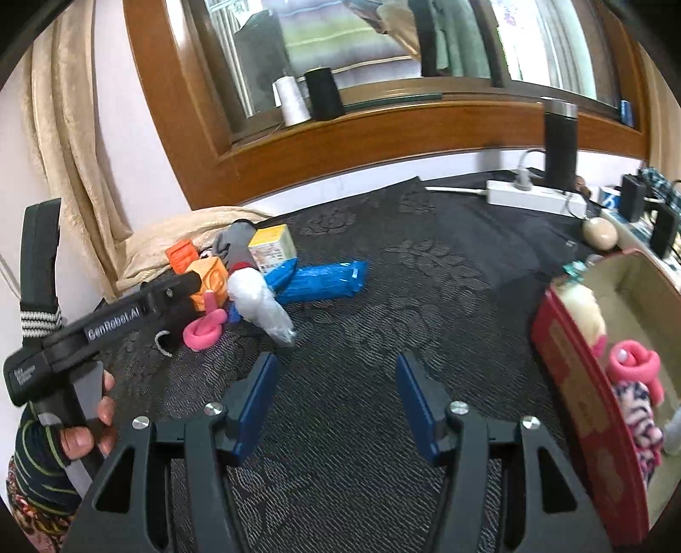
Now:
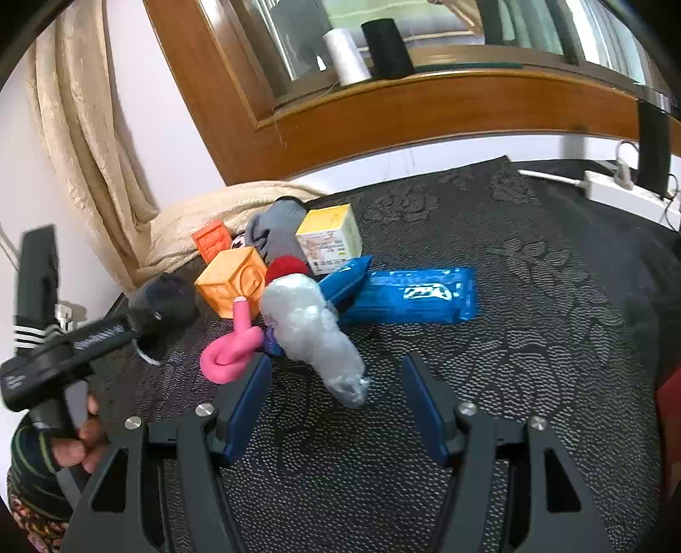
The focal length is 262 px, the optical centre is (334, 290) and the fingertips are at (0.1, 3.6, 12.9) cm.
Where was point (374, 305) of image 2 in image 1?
[299, 288]
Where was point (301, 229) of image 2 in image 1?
[252, 242]
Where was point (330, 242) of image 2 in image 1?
[271, 251]
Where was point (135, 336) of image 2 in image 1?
[150, 318]
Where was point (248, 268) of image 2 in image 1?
[215, 272]
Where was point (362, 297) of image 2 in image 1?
[292, 283]
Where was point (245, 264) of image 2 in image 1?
[212, 269]
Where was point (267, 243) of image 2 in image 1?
[228, 254]
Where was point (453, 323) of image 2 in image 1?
[351, 296]
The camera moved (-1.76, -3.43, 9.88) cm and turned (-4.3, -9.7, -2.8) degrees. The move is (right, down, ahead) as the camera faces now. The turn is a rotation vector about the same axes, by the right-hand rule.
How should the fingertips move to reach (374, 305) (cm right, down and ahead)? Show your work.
Same point in image 1: (299, 288)
Lens distortion: small
Without the rotation = (299, 288) rotated by (4.3, 9.7, 2.8) degrees = (344, 268)
Parallax in y = 268 - 305 = -37 px
Pixels from centre = 268 - 290 = -22 px
Depth = (focal length × move down - pixels from centre × move ahead) / parallax = (262 × (-3.43) - (-22) × 9.88) / (-37) = (-898.66 - (-217.36)) / (-37) = -681.3 / (-37) = 18.4 cm
Right of the camera = (x - centre x) × depth / focal length = (374 - 334) × 18.4 / 262 = 2.8 cm
Down from the camera = (y - centre y) × depth / focal length = (305 - 290) × 18.4 / 262 = 1.1 cm
Offset = (right, down, depth) - fingertips = (2.8, 1.1, 18.4) - (0.1, 3.6, 12.9) = (2.7, -2.5, 5.5) cm
Is that point where the fingertips would close? no
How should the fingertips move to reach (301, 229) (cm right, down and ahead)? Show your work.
Same point in image 1: (252, 242)
Lens distortion: small
Without the rotation = (252, 242) rotated by (4.3, 9.7, 2.8) degrees = (301, 221)
Parallax in y = 221 - 229 = -8 px, too small to triangulate
Estimated depth ≈ 23.5 cm
Right of the camera = (x - centre x) × depth / focal length = (301 - 334) × 23.5 / 262 = -3.0 cm
Down from the camera = (y - centre y) × depth / focal length = (229 - 290) × 23.5 / 262 = -5.5 cm
Offset = (right, down, depth) - fingertips = (-3.0, -5.5, 23.5) - (0.1, 3.6, 12.9) = (-3.1, -9.1, 10.6) cm
Is that point where the fingertips would close? no
